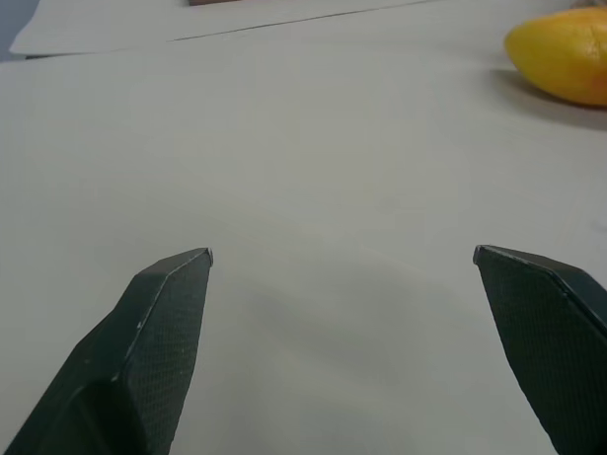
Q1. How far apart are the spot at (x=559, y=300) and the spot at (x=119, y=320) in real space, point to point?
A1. 3.0 in

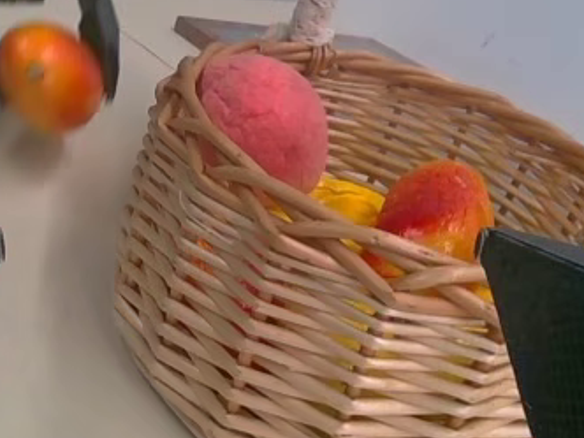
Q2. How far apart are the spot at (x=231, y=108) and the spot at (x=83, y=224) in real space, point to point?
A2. 4.6 in

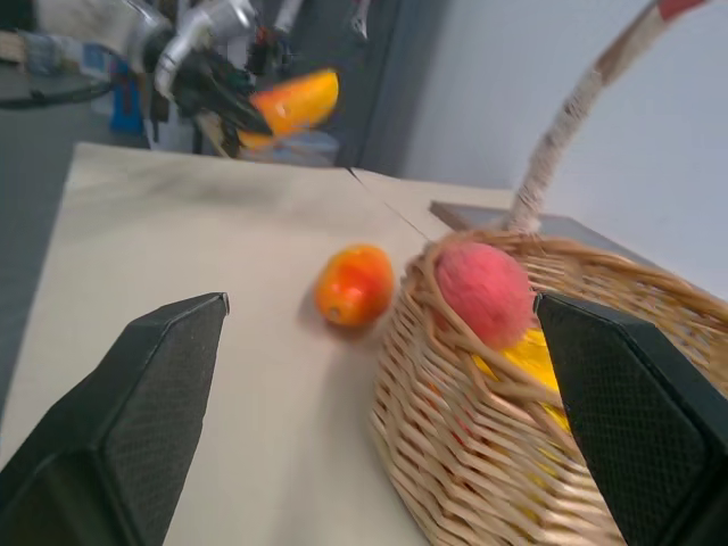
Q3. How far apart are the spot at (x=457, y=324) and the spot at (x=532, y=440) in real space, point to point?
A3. 2.0 in

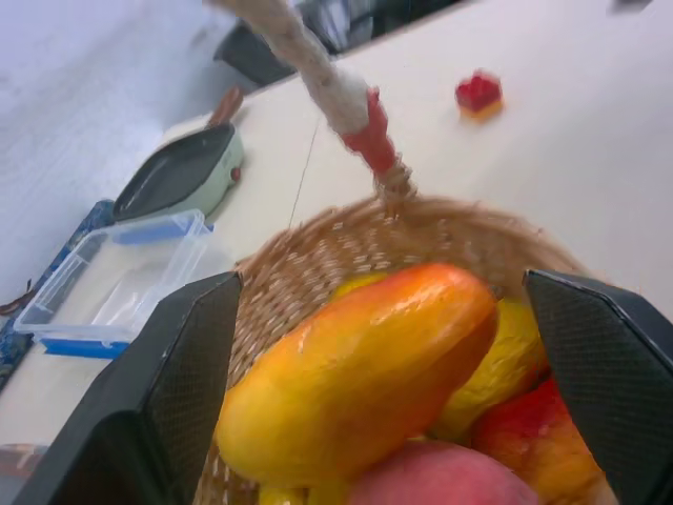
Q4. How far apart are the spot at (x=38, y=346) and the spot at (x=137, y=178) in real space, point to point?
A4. 12.7 in

